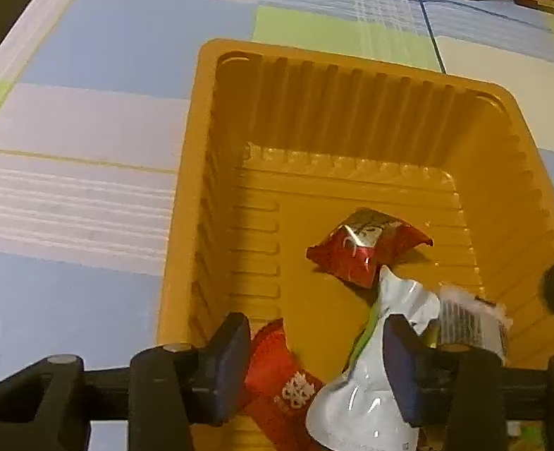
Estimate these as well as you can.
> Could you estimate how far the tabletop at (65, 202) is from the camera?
302 millimetres
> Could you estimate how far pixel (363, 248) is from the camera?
276 millimetres
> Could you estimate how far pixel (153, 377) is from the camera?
91 millimetres
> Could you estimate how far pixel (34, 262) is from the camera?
275 millimetres
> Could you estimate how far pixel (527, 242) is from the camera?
283 millimetres
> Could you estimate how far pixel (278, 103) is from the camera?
330 millimetres
